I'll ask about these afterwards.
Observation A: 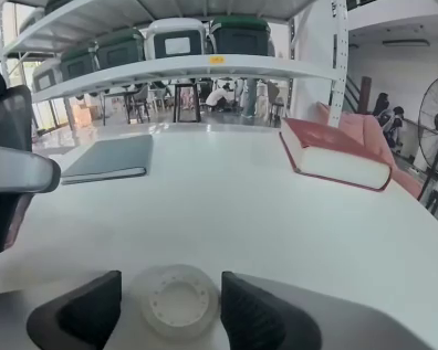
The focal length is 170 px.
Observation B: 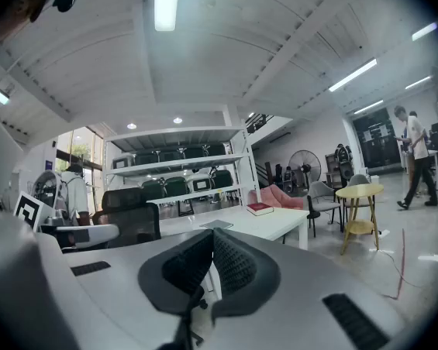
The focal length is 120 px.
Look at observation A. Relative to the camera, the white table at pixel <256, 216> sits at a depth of 18 cm.
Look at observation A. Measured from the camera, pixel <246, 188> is 24 cm away.
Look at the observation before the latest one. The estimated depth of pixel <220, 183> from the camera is 24 cm.
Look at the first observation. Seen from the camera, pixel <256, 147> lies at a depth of 40 cm.
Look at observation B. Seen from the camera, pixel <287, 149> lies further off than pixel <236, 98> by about 224 cm.
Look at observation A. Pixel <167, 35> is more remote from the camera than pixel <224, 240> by 54 cm.
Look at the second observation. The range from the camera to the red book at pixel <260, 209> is 100 cm.
